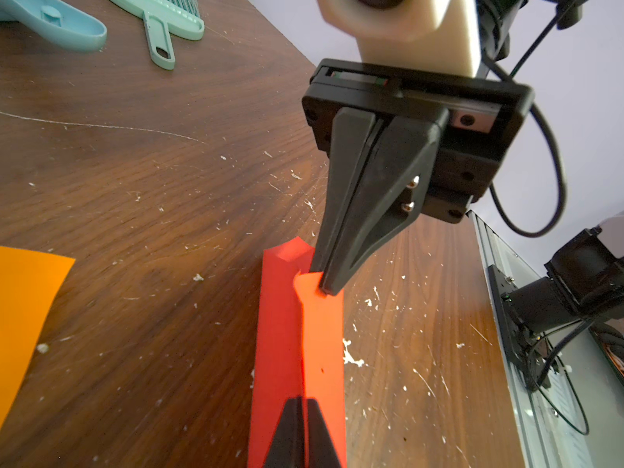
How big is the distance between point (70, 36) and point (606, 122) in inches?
29.89

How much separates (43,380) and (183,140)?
0.582 feet

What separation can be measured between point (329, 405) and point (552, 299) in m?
0.412

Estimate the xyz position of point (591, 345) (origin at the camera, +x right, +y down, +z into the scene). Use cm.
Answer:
(57.6, 21.6, 55.9)

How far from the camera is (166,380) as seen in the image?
11.7cm

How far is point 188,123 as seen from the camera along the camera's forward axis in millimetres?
236

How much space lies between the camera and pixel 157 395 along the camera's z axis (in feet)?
0.365

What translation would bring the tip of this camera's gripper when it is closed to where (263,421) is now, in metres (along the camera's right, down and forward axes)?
(-0.018, 0.025, 0.026)

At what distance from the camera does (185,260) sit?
15.8cm

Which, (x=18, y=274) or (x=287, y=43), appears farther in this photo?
(x=287, y=43)

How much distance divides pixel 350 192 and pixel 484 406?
0.252 m

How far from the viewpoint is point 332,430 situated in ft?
0.329

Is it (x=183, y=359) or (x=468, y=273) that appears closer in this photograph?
(x=183, y=359)

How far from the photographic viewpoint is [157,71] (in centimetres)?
25.6

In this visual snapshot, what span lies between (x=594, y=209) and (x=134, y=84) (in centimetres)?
81.0

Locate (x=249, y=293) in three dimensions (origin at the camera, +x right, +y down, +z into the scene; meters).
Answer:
(-0.042, 0.038, 0.170)

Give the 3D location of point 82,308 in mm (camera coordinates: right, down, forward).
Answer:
(-107, 33, 114)

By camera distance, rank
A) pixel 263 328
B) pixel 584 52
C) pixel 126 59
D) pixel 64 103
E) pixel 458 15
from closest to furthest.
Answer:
pixel 458 15 → pixel 263 328 → pixel 64 103 → pixel 126 59 → pixel 584 52

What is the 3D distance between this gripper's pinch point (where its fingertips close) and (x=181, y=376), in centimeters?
6.7

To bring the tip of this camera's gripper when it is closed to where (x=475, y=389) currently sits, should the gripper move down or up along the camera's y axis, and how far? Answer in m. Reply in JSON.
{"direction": "down", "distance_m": 0.084}

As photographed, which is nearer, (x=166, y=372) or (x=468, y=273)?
(x=166, y=372)

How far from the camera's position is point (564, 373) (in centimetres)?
39.6

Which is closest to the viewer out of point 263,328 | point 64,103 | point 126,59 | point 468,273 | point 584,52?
point 263,328

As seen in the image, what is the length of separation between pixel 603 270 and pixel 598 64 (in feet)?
1.203

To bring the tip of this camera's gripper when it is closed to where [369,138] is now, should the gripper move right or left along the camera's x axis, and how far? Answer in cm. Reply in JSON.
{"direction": "right", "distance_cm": 3.1}

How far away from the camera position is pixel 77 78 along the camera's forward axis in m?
0.193

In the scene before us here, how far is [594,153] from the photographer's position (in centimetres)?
53.7
